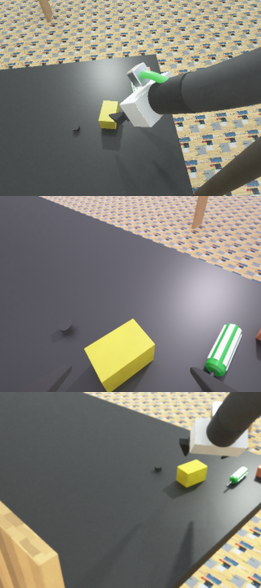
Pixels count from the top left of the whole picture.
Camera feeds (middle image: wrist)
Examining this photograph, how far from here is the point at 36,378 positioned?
0.684ft

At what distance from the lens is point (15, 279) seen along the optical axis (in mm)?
342

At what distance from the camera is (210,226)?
2.195 metres

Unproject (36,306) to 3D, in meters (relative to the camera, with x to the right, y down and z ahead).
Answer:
(-0.160, 0.021, 0.289)

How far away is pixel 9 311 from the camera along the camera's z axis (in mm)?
286

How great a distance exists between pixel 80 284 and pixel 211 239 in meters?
2.071

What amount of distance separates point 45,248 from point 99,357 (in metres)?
0.349

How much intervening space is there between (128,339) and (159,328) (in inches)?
2.82

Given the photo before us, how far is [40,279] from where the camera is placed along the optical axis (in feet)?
1.108

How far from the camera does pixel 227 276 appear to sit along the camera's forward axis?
30.9 cm

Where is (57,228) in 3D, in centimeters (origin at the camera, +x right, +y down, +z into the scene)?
(-21.7, -19.6, 49.6)

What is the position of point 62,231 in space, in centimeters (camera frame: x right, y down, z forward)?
(-19.5, -17.8, 47.7)

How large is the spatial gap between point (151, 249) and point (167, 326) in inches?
8.15

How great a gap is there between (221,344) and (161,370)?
78 mm

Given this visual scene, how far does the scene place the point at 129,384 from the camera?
19.7 cm

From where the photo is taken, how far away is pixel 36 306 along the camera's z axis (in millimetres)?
289

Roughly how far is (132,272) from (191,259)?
0.431 ft

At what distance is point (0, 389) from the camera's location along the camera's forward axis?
0.665 feet
